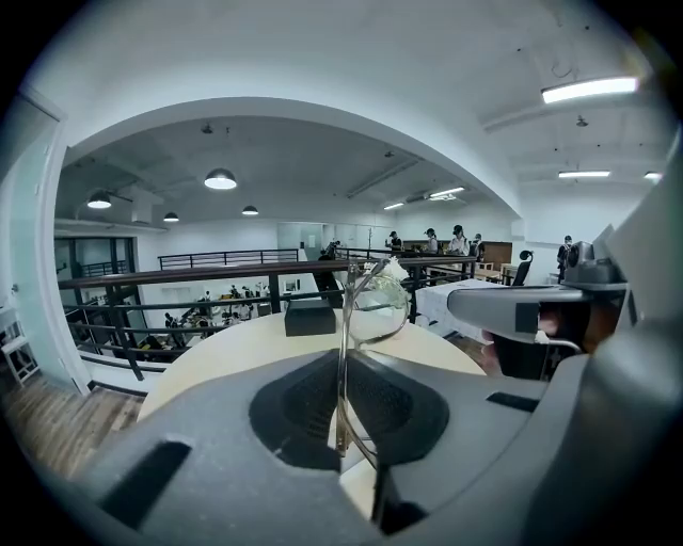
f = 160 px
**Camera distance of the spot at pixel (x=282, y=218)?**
Maybe 195.5 inches.

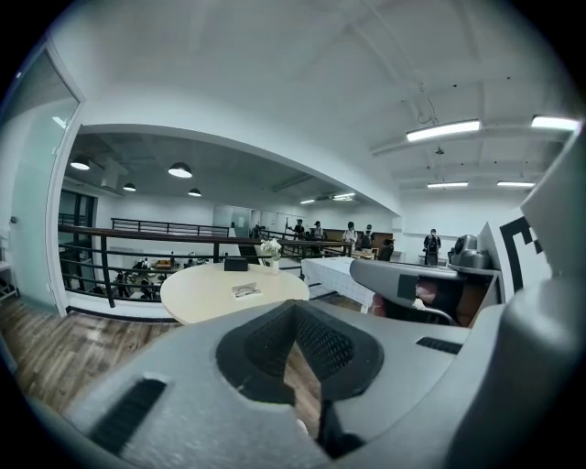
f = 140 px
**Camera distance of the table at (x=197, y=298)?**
Maybe 23.5 inches.

